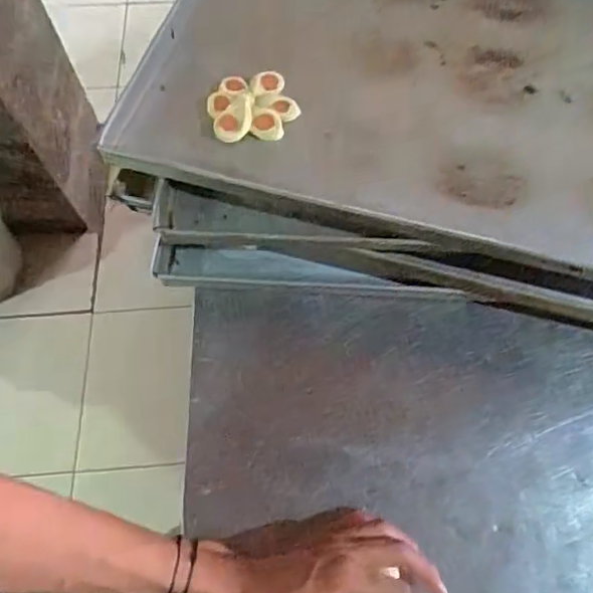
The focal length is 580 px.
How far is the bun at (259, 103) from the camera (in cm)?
57.2
